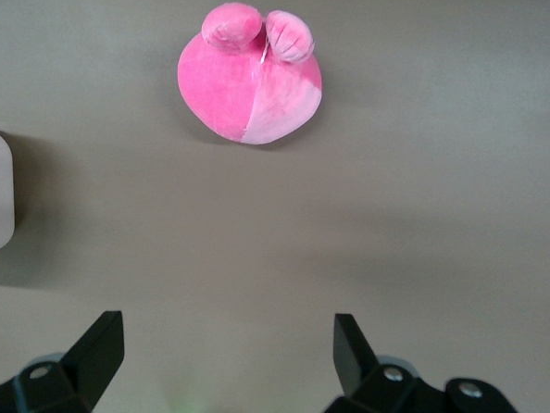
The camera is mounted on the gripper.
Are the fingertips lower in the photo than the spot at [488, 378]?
no

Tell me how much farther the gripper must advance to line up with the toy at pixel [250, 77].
0.245 m

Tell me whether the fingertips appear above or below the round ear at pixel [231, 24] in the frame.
below

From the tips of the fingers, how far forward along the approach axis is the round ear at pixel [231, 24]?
0.193 m

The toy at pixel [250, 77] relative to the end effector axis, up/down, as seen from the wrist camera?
up 0.157 m

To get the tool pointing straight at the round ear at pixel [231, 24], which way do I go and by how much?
left 0.010 m / up 0.195 m

